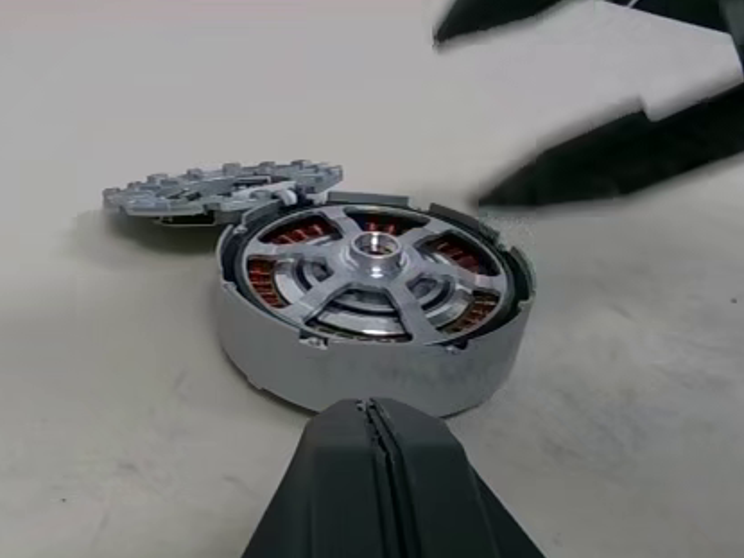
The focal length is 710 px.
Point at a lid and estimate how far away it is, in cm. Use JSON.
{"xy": [217, 192], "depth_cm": 25.7}
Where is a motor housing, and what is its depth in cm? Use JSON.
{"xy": [364, 361], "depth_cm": 17.7}
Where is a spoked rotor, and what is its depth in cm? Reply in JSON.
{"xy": [372, 271], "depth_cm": 20.3}
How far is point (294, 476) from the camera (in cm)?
7.8
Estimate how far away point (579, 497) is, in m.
0.175
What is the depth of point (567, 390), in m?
0.210
